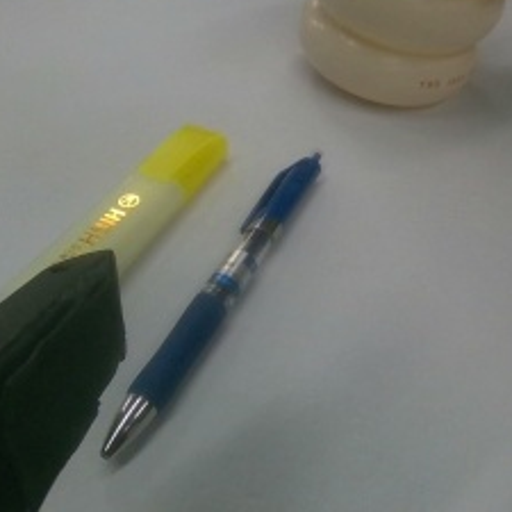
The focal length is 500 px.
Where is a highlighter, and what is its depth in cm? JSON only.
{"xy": [124, 221], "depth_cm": 17.6}
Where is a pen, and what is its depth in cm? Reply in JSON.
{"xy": [153, 385], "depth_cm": 13.9}
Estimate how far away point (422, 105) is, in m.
0.275
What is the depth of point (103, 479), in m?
0.129
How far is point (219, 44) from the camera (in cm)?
30.7
